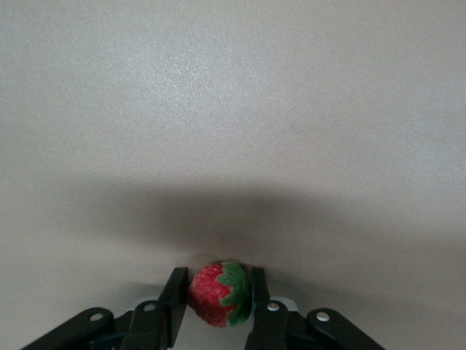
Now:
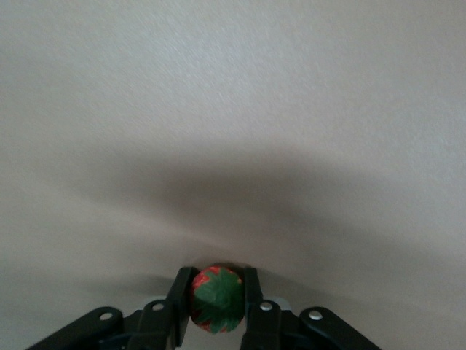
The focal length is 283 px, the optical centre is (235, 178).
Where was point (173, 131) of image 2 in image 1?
[214, 87]
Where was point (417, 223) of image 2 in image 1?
[454, 155]
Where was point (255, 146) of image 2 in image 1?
[295, 95]
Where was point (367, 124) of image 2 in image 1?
[396, 64]
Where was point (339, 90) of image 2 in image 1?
[367, 34]
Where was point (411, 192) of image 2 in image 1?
[445, 125]
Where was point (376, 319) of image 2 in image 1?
[429, 258]
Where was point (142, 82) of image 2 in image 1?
[180, 42]
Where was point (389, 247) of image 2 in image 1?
[432, 183]
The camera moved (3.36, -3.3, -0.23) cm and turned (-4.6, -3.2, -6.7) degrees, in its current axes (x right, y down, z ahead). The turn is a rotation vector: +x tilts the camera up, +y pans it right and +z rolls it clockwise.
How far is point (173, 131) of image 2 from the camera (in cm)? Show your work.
Same point in image 1: (214, 87)
Lens distortion: small
With the camera's turn undone = (214, 87) rotated by (4.6, 3.2, 6.7) degrees = (242, 60)
Disparity in y = 60 - 131 = -71 px
Pixels from centre = 60 - 178 = -118 px
Depth = (focal length * move down - pixels from centre * move ahead) / disparity = (283 * (-3.3) - (-118) * (-0.23)) / (-71) = (-933.9 - 27.14) / (-71) = -961.04 / (-71) = 13.5 cm
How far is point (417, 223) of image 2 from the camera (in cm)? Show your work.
Same point in image 1: (454, 155)
Lens distortion: small
With the camera's turn undone = (454, 155) rotated by (4.6, 3.2, 6.7) degrees = (485, 159)
Disparity in x = 485 - 417 = 68 px
Pixels from centre = 485 - 235 = 250 px
Depth = (focal length * move right - pixels from centre * move ahead) / disparity = (283 * 3.36 - 250 * (-0.23)) / 68 = (950.88 - (-57.5)) / 68 = 1008.38 / 68 = 14.8 cm
